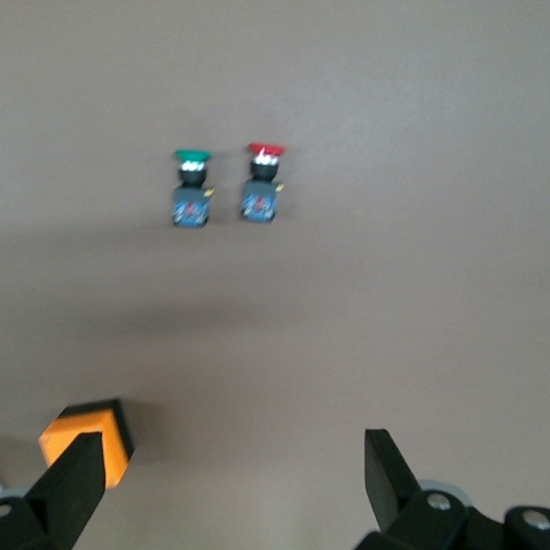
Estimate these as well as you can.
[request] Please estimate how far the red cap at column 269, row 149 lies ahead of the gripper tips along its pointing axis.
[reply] 304 mm.
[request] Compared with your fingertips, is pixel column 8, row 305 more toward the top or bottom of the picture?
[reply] Top.
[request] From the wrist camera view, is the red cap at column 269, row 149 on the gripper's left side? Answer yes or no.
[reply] No.
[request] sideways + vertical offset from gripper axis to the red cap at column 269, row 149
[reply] 19 mm to the right and 154 mm up.
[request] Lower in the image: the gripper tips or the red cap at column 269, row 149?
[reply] The gripper tips.
